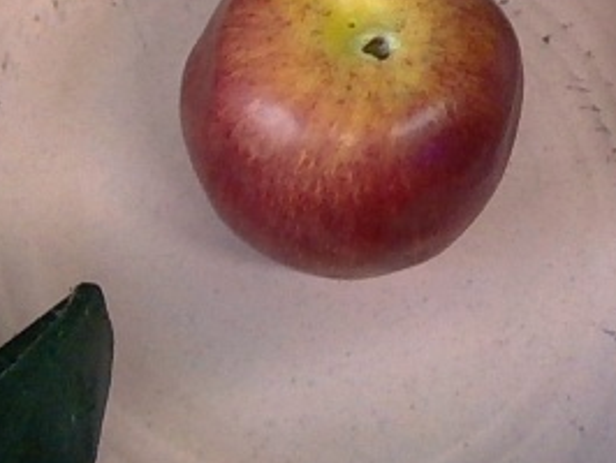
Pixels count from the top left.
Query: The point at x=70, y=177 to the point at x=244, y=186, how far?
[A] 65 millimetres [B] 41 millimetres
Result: [A] 65 millimetres
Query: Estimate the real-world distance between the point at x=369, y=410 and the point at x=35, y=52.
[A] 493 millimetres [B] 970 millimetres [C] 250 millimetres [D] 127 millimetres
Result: [D] 127 millimetres
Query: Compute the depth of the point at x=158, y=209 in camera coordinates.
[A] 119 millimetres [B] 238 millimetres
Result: [B] 238 millimetres
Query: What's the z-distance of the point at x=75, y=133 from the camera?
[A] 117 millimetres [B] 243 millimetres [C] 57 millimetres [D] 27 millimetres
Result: [B] 243 millimetres
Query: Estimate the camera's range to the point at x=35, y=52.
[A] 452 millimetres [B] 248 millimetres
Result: [B] 248 millimetres
